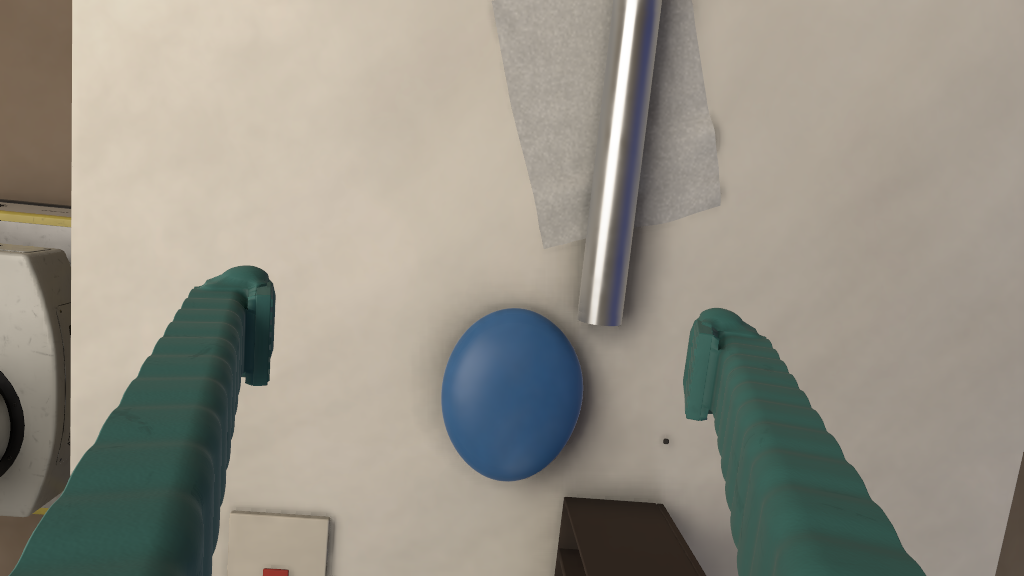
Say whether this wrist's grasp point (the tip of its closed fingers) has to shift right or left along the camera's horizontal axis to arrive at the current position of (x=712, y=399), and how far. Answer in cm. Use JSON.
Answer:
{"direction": "right", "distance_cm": 9.6}

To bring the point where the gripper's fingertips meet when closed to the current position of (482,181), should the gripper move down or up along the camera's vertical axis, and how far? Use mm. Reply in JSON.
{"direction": "up", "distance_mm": 126}

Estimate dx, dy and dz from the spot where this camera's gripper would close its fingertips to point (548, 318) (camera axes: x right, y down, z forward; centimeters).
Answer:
(5.0, 0.8, 34.1)

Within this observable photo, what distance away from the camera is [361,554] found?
0.669 m

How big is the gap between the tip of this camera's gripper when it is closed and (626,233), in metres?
0.324

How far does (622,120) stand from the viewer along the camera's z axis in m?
0.575

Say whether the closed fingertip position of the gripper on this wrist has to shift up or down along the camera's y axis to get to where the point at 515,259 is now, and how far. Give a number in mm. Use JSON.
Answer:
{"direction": "up", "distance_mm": 51}

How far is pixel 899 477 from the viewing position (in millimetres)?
692

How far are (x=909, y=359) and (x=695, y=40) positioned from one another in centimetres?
40.1

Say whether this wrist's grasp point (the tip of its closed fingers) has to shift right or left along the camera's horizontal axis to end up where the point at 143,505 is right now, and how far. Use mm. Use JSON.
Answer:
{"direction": "left", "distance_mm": 44}

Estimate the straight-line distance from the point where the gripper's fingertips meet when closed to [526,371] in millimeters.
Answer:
300

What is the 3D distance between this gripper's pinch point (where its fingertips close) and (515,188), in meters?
0.342

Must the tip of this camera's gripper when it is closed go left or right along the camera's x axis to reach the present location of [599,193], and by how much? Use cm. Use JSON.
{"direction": "right", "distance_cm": 9.4}

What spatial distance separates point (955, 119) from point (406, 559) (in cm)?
71.8

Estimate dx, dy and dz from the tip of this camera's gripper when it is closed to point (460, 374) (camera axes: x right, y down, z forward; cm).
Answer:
(-3.5, 5.8, 29.5)

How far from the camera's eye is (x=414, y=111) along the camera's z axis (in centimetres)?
60.5

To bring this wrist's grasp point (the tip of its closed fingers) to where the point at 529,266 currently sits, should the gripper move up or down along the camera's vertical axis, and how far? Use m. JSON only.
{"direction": "up", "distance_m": 0.044}

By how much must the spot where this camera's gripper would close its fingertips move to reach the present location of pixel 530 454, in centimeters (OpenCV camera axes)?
(3.0, 13.5, 30.0)

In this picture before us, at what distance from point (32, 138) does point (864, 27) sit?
56.96 inches

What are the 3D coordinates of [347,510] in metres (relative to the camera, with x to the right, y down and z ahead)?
(-0.171, 0.231, 0.661)
